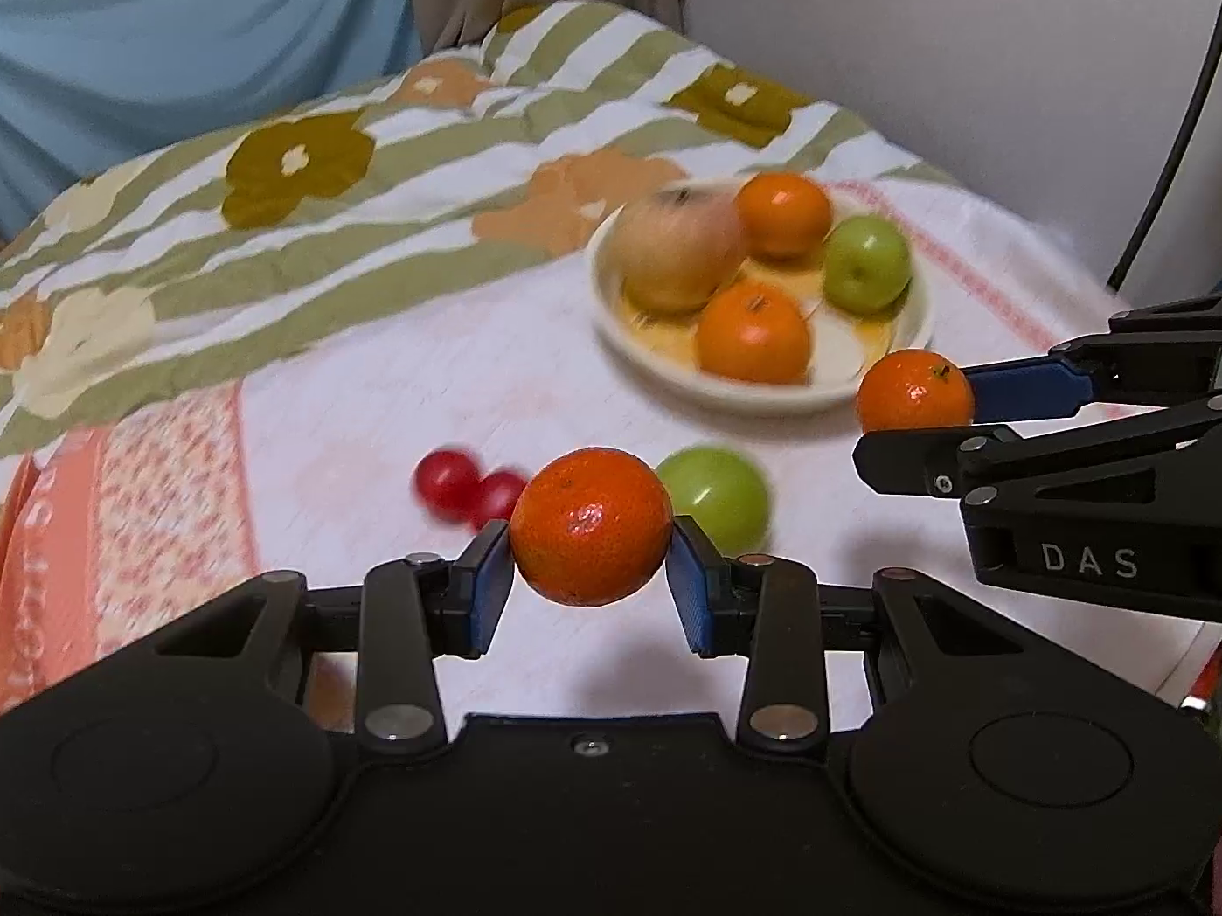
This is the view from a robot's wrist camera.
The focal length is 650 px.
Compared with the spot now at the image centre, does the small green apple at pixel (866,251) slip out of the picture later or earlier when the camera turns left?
Earlier
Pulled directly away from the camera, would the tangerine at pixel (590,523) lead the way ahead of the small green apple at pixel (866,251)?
No
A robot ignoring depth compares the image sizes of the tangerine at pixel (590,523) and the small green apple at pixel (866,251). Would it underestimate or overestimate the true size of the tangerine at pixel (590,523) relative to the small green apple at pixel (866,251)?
Overestimate
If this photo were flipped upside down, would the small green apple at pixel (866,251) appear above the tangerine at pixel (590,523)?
No
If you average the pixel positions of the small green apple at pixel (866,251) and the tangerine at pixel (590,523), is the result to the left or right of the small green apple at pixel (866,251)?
Left
